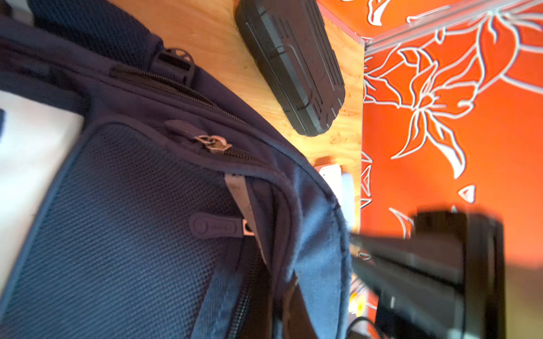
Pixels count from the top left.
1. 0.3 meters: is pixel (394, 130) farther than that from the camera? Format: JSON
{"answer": true}
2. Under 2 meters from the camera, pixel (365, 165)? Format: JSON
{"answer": true}
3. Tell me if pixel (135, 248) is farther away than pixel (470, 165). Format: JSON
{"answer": false}
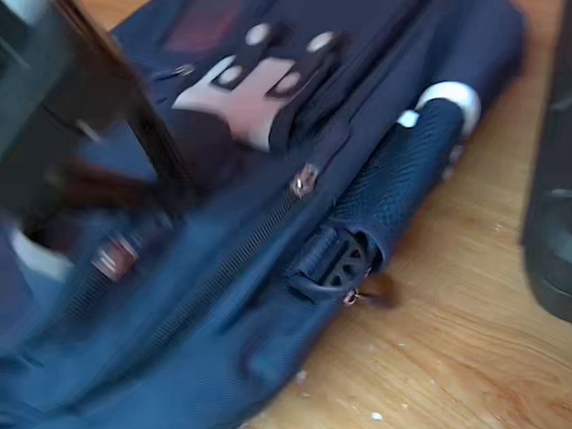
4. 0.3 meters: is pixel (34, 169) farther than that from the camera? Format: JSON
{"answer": false}
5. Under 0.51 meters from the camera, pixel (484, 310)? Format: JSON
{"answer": true}
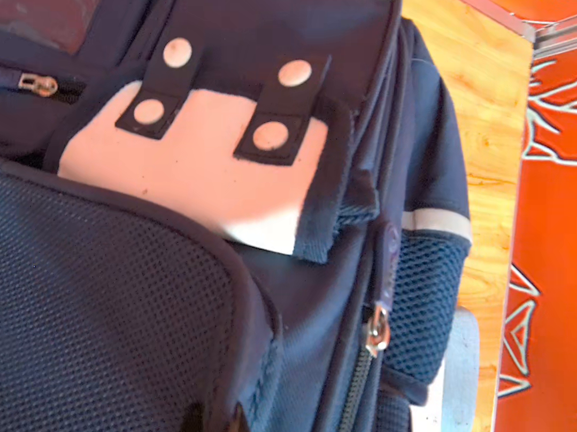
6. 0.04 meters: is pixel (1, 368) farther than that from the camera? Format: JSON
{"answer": true}
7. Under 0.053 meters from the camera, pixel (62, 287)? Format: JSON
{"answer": false}
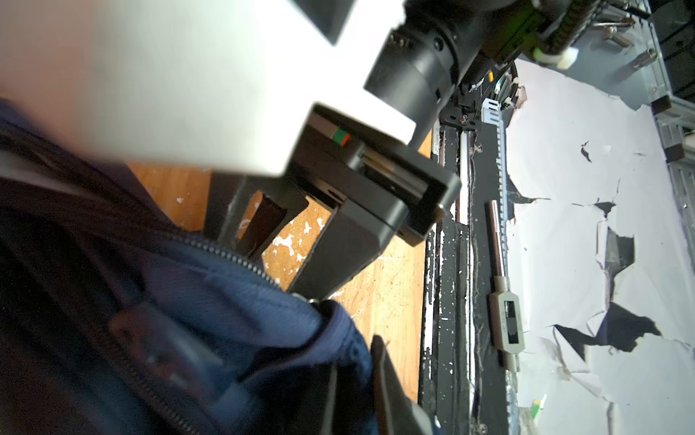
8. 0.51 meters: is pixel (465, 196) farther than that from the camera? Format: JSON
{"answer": false}
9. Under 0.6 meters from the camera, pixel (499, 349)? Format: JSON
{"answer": true}
